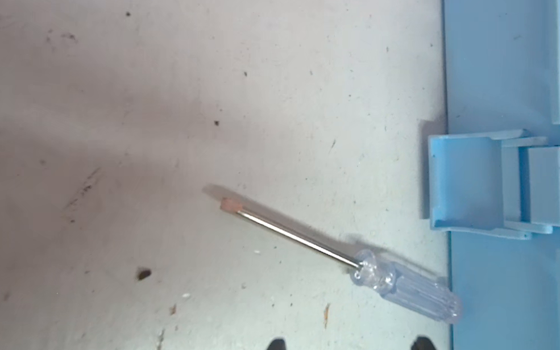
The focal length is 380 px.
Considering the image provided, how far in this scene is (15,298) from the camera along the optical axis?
0.126m

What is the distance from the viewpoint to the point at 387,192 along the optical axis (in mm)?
189

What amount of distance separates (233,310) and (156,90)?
0.081 m

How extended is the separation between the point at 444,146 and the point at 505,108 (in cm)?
3.5

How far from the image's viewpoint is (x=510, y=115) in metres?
0.167

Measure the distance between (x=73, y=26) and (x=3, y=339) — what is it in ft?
0.285

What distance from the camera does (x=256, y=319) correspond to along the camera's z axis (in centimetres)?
15.9

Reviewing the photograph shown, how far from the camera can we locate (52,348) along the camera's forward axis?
130mm

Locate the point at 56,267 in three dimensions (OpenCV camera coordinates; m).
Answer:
(-0.065, 0.025, 0.130)

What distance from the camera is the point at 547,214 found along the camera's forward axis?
14.8 cm

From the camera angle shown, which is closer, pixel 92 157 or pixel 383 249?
pixel 92 157

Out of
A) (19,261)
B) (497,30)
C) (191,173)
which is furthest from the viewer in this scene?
(497,30)

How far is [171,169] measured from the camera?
0.143 m

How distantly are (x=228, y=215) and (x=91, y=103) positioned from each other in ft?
0.189

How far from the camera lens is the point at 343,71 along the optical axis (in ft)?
0.576

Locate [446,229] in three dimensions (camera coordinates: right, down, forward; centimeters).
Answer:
(8.8, 2.6, 19.0)

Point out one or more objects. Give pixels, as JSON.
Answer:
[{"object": "clear-handled screwdriver", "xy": [386, 279]}]
